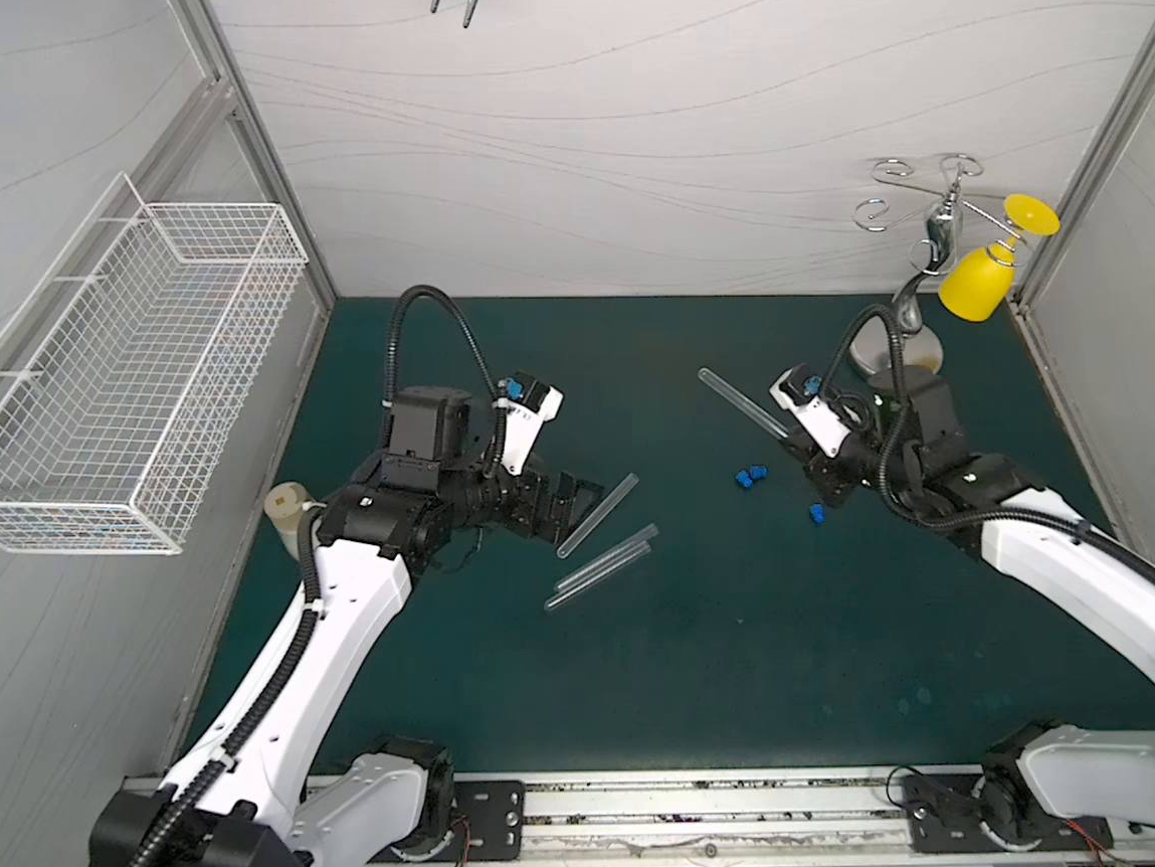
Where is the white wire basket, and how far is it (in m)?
(130, 368), 0.727 m
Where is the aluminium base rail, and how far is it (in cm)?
(574, 823), 76.0 cm
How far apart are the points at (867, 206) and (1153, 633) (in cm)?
61.7
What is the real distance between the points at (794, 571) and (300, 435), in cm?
72.3
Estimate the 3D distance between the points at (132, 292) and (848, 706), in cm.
88.5
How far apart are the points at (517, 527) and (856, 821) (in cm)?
47.1
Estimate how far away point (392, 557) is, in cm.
52.3
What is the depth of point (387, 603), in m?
0.52
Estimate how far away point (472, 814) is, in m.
0.75
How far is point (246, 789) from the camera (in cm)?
40.1
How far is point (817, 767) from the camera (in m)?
0.79
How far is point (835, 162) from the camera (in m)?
1.05
